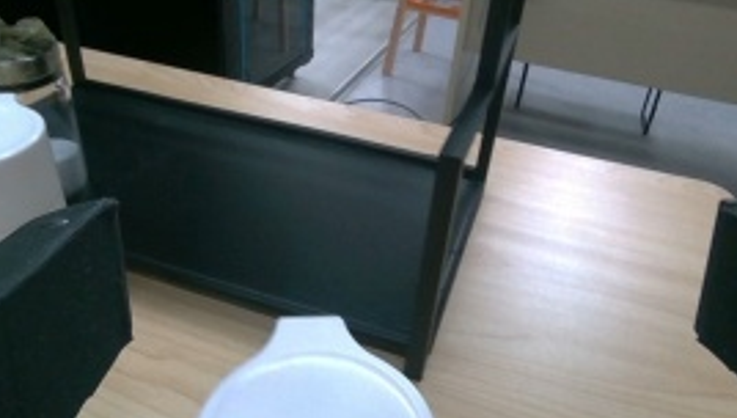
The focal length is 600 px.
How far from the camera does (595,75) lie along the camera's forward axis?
161.3cm

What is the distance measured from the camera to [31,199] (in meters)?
0.253

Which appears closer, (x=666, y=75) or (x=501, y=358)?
(x=501, y=358)

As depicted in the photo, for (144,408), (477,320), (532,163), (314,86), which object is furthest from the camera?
(314,86)

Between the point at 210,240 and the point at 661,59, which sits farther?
the point at 661,59

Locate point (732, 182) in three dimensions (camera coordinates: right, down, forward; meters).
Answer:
(1.141, -0.083, 1.873)

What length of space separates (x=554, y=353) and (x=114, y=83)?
49.1 centimetres

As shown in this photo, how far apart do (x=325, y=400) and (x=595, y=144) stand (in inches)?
80.54

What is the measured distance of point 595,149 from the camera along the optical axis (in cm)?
198.9

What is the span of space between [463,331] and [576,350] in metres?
0.065

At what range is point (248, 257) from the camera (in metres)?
0.376

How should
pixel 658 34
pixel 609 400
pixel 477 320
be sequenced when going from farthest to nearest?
1. pixel 658 34
2. pixel 477 320
3. pixel 609 400

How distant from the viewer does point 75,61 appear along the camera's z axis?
545 millimetres

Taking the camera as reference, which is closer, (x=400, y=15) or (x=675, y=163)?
(x=675, y=163)

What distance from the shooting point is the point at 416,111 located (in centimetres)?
208.3

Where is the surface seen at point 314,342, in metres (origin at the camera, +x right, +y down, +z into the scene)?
(-0.015, 0.037, 0.169)

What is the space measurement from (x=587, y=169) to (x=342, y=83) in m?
1.779

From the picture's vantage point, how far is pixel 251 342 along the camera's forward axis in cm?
33.6

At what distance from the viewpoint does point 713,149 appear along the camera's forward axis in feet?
6.719

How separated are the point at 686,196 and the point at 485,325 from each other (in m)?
0.252

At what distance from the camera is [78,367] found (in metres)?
0.078

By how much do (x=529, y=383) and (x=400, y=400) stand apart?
19.6 centimetres

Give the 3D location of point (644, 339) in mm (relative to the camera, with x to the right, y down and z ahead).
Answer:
(165, 78, 362)
